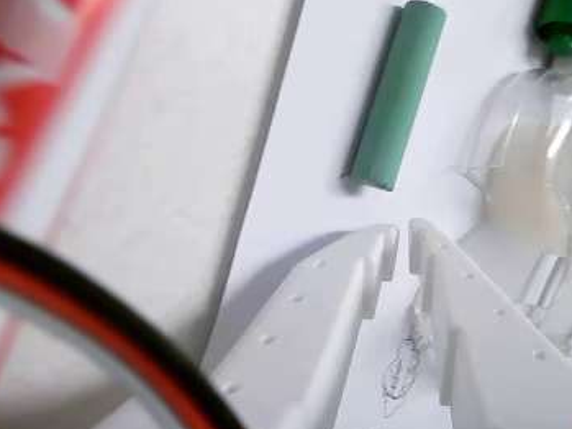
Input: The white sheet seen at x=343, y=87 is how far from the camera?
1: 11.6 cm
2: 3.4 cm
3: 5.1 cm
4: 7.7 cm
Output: 1: 11.6 cm
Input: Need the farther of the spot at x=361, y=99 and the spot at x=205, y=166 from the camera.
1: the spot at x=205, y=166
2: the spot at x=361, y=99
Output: 2: the spot at x=361, y=99
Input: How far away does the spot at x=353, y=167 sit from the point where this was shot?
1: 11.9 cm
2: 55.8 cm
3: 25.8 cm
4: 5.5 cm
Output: 1: 11.9 cm
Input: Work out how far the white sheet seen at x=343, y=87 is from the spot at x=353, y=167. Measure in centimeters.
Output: 1.7 cm
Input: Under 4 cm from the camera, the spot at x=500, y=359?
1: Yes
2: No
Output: 2: No
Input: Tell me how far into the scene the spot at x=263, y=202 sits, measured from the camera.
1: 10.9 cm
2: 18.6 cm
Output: 1: 10.9 cm
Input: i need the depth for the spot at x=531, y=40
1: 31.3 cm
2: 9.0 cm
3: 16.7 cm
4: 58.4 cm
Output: 3: 16.7 cm
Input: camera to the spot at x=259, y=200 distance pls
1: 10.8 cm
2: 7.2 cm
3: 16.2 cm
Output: 1: 10.8 cm
